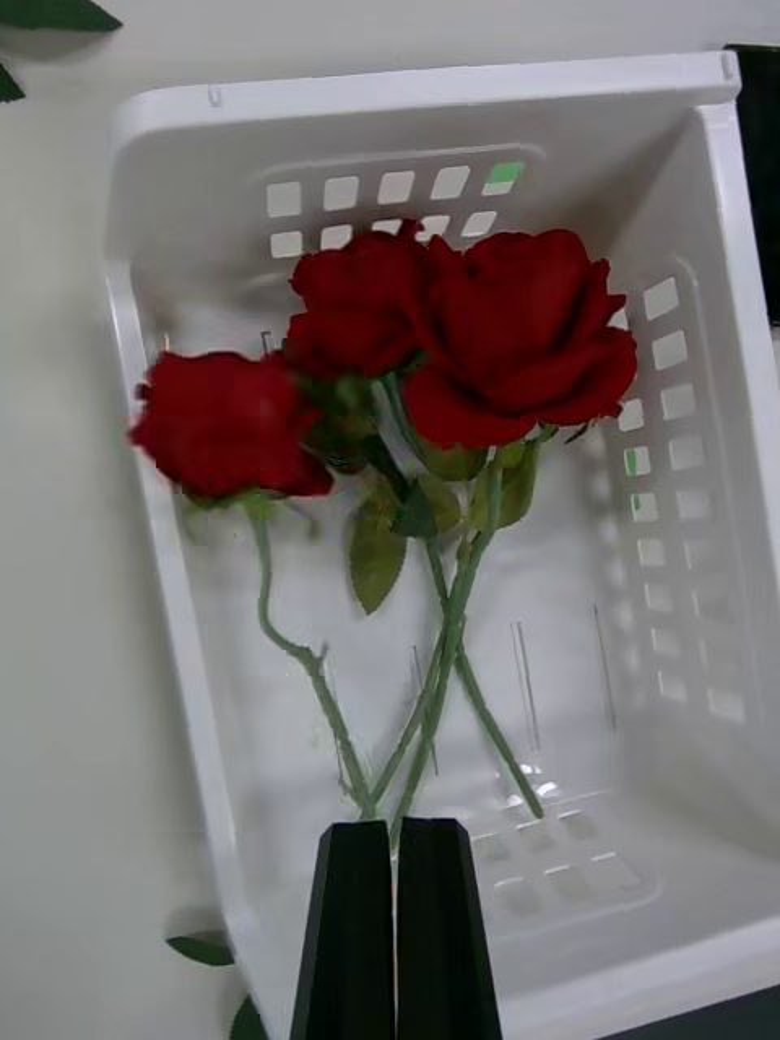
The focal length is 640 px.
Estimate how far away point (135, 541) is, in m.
0.334
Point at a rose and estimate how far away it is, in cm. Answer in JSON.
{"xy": [499, 337], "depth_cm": 24.2}
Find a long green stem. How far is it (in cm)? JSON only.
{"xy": [259, 522], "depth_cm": 33.1}
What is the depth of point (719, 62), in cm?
25.2
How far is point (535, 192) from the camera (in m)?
0.302
